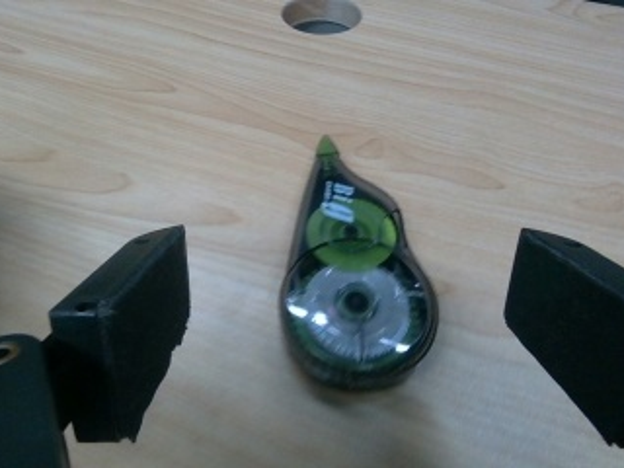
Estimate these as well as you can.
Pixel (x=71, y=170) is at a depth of 17.9 cm.
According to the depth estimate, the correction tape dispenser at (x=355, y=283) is 13.4 cm from the camera.
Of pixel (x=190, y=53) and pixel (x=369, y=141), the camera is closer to pixel (x=369, y=141).
